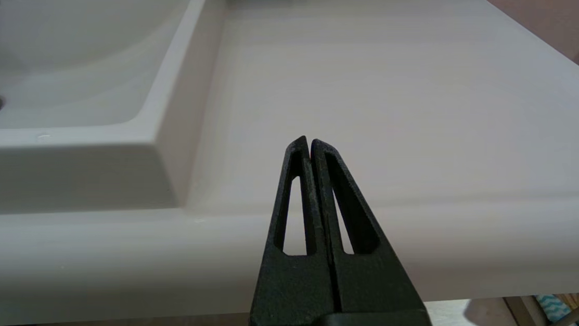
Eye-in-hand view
Query: Depth of the point at x=30, y=268 from the viewer?
Result: about 18.2 centimetres
Query: Verify: the point at x=59, y=3 has smaller depth from the camera than the point at x=441, y=180.
Result: no
Query: Range to the point at x=445, y=212?
Result: about 20.2 centimetres
